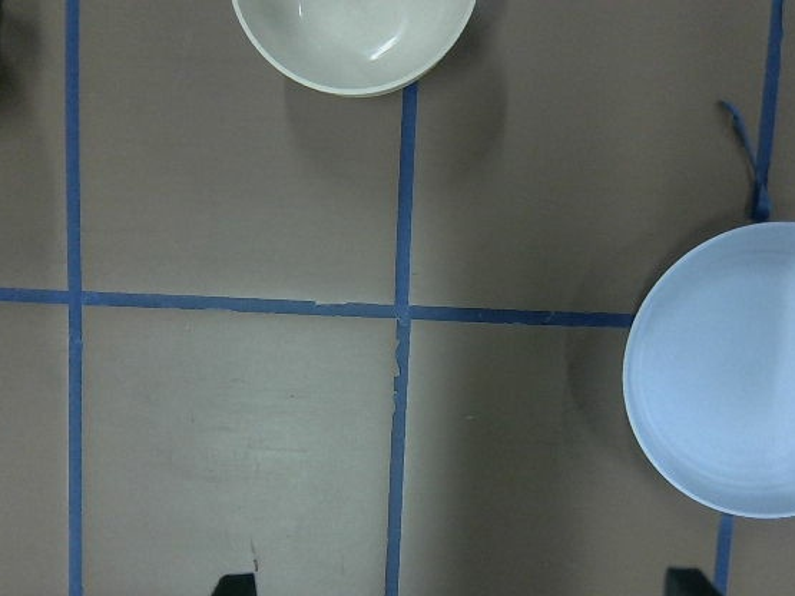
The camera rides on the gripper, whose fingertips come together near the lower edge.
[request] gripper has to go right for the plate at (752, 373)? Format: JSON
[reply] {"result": true}
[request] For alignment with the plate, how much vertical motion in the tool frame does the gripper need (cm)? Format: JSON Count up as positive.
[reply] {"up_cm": 0.6}
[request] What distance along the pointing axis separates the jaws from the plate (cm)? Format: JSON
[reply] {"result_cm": 31.0}
